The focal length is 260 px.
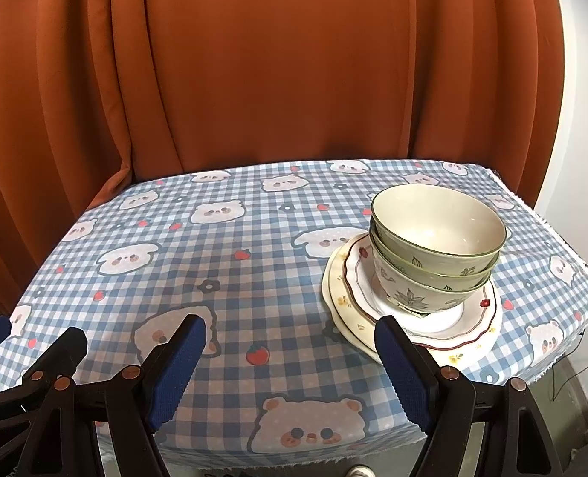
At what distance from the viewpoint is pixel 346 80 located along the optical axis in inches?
20.33

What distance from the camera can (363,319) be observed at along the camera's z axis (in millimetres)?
217

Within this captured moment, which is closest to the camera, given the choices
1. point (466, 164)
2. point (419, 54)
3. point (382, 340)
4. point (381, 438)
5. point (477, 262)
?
point (382, 340)

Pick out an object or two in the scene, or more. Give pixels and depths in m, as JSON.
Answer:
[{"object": "checked tablecloth", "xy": [215, 256], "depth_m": 0.355}]

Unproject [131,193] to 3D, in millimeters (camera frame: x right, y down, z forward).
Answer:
(-399, -116, 551)

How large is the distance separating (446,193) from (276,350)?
0.767 ft

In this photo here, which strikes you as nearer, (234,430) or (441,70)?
(234,430)

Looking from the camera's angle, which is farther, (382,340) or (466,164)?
(466,164)

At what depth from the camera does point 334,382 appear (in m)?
0.210

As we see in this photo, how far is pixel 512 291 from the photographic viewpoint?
0.927ft

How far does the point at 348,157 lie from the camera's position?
650 mm

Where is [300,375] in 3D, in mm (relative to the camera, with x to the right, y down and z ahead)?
(7, 125, 217)

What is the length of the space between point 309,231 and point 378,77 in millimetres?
423

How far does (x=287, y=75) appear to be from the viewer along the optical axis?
1.634 feet

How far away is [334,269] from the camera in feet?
0.894

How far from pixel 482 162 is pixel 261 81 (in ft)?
2.377

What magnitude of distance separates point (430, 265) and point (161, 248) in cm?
36.2

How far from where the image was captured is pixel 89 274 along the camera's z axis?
1.053 feet
